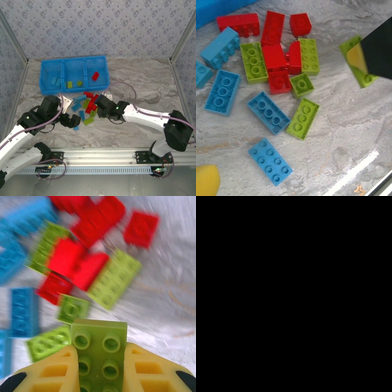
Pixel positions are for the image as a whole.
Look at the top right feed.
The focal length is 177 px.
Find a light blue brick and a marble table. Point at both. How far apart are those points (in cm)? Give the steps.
Light blue brick: pixel (270, 161), depth ≈ 24.8 cm
Marble table: pixel (361, 131), depth ≈ 31.1 cm
Offset in the image plane ≈ 15.1 cm
Depth offset = 31.1 − 24.8 = 6.3 cm
Total distance = √(offset in the image plane² + depth offset²) = √(15.1² + 6.3²) = 16.4 cm
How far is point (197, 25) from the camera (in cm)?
27.1
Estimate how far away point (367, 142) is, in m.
0.31
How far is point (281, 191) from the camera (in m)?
0.26
